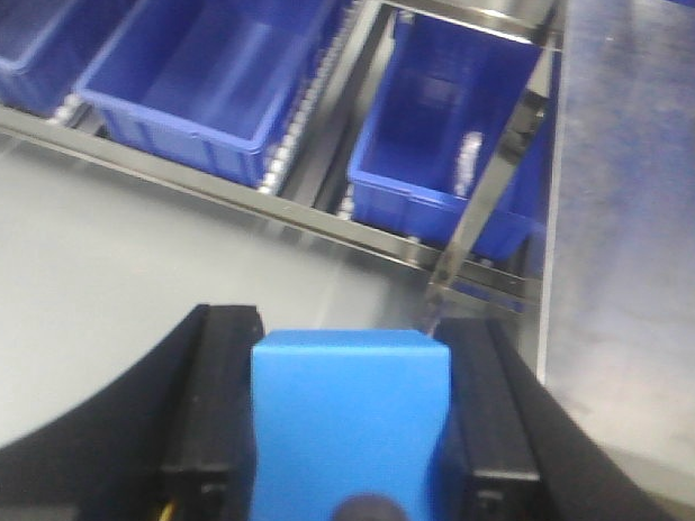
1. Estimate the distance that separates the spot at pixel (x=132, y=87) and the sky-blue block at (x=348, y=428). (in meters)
1.101
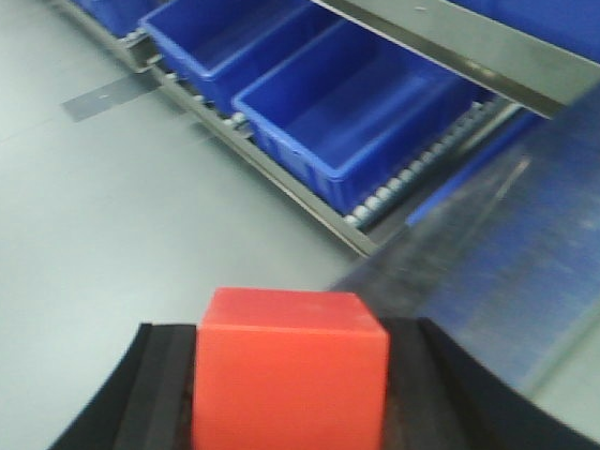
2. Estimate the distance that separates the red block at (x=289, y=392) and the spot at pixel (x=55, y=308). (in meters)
1.266
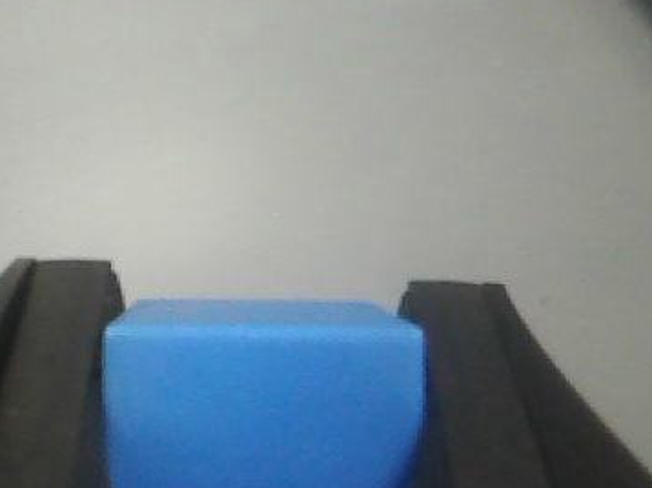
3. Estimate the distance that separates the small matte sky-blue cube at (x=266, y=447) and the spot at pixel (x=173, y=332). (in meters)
0.016
